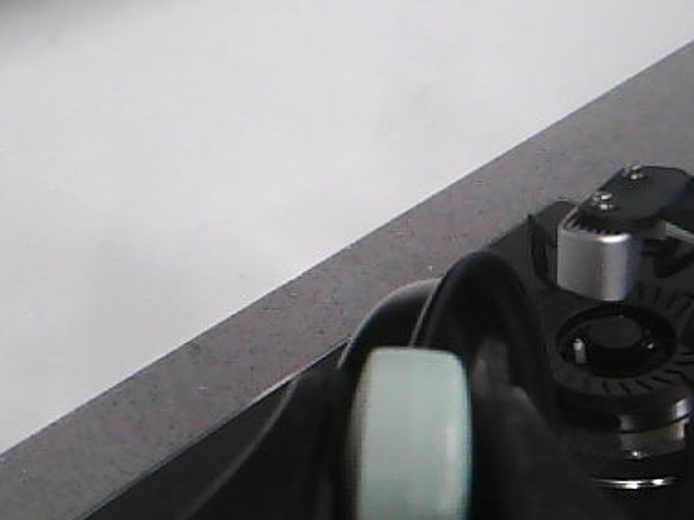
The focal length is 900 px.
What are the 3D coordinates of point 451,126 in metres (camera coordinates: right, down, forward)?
(0.089, -0.114, 0.765)

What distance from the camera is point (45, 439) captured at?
60.7cm

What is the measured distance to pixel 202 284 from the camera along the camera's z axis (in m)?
0.657

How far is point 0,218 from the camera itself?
0.546 m

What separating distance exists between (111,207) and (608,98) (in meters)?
0.538

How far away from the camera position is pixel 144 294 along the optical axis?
62.8 cm

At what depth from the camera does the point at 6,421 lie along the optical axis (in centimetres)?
59.6

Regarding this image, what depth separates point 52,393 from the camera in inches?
24.04

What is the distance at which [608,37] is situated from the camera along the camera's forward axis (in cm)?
86.3

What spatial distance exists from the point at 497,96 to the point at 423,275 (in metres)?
0.201

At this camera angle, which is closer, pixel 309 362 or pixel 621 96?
pixel 309 362

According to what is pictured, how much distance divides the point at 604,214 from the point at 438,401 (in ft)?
0.621

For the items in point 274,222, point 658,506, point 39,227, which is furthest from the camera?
point 274,222

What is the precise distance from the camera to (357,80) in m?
0.682

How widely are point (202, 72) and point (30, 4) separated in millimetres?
116

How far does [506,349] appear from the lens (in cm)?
22.7

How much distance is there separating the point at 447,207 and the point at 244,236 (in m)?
0.196

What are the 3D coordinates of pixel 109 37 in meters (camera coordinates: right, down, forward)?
(-0.140, -0.132, 0.550)

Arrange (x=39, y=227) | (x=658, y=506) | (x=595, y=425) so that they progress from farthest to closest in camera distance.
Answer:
(x=39, y=227) → (x=595, y=425) → (x=658, y=506)

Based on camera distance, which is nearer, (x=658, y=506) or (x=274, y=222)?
(x=658, y=506)

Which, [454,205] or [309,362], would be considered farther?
[454,205]

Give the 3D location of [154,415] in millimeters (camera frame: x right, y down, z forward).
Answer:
(-125, 102, 608)

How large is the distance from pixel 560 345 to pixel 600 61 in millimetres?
429
